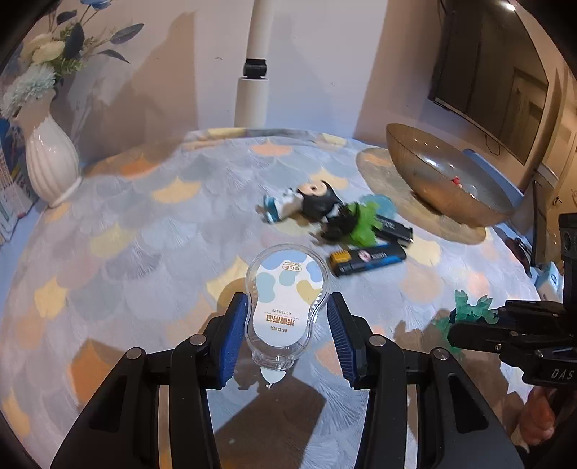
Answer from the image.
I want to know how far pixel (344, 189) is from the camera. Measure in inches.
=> 10 inches.
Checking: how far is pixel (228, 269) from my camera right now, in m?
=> I'd estimate 0.17 meters.
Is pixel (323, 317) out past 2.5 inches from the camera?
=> Yep
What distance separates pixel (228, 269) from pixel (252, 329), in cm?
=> ~7 centimeters
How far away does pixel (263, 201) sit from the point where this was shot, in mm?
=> It's 213 millimeters away.
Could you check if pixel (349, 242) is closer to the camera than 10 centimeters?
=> Nope
